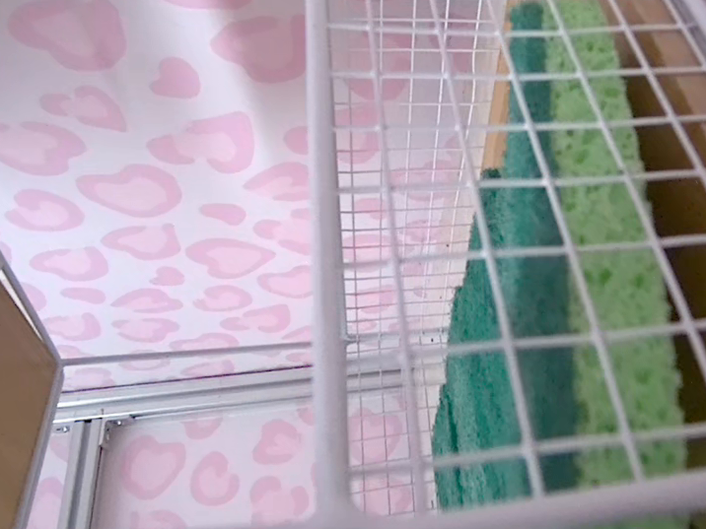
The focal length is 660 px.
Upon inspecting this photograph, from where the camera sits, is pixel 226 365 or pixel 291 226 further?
pixel 226 365

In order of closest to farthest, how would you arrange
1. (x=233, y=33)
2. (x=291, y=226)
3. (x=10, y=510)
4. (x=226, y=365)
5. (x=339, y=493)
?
(x=339, y=493) → (x=10, y=510) → (x=233, y=33) → (x=291, y=226) → (x=226, y=365)

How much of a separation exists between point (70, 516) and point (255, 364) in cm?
23.8

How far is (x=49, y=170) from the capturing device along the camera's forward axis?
544mm

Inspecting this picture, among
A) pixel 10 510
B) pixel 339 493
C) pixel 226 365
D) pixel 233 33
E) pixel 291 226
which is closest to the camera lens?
pixel 339 493

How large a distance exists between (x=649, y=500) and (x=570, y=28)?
3.47 inches

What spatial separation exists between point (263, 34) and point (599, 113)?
0.345 metres

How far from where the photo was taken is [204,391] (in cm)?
90.7

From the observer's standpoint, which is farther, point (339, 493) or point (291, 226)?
point (291, 226)

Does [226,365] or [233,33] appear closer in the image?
[233,33]

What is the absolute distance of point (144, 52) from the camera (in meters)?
0.438

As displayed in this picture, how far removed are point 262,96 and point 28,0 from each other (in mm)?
140

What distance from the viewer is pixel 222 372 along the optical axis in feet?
2.966

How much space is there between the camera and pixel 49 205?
58.2cm

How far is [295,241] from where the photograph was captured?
63.9 centimetres

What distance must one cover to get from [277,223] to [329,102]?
0.507 meters

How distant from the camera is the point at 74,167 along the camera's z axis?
21.27 inches

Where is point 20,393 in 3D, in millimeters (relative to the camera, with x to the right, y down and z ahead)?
(-158, 56, 378)

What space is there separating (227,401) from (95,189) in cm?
40.6

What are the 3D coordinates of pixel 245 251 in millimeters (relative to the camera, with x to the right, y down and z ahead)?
(-94, -15, 655)

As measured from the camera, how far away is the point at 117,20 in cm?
41.5

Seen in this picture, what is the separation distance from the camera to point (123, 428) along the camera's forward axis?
917mm

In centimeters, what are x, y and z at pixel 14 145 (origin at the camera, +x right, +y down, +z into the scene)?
(-22.9, -8.3, 51.6)
